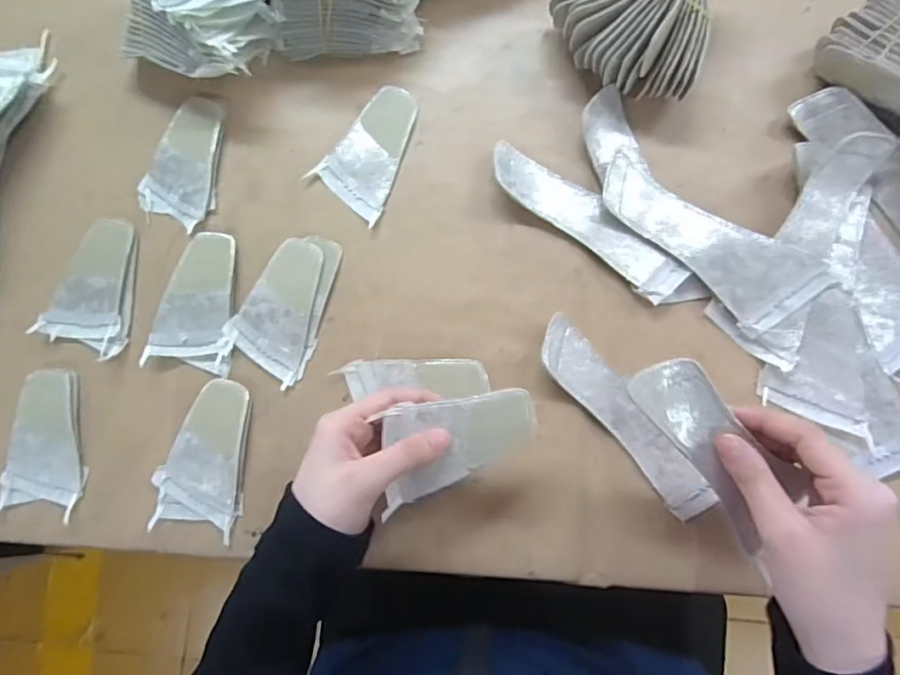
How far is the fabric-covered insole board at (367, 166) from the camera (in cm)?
42.7
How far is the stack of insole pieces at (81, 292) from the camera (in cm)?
43.2
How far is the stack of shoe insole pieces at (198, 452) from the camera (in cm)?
40.9
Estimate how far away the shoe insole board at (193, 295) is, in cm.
42.0
